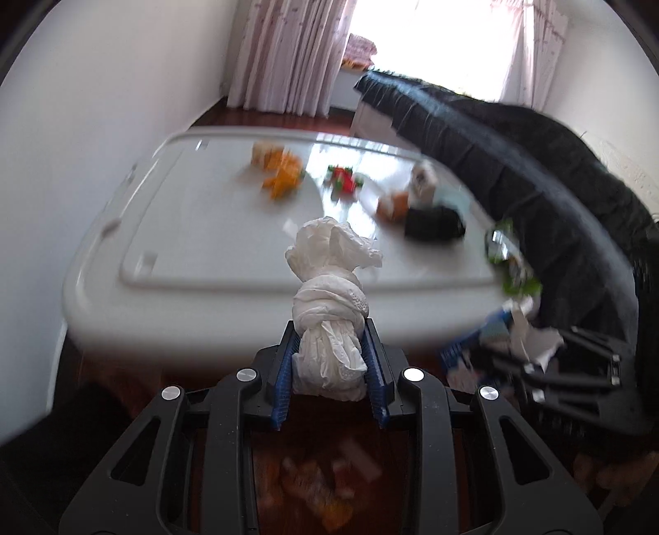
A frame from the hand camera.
[request] Relative to the spot at pixel [197, 367], how far back does the spot at pixel [293, 416] sit?
[reply] 0.163m.
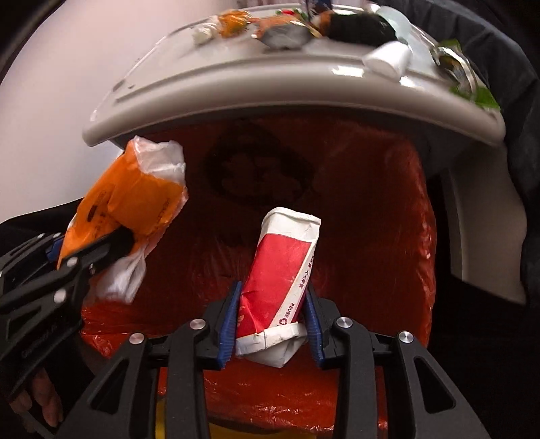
[request] Relative to the spot at pixel [181, 343], how far back does the spot at pixel [203, 62] sit?
[reply] 0.113m.
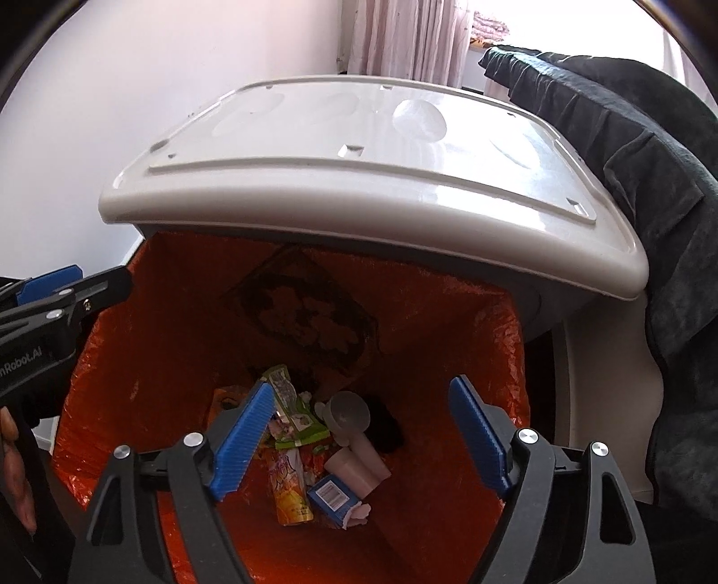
[request] Relative to the spot at pixel [412, 177], how far back does the spot at pixel [225, 251] sit?
[reply] 0.034m.
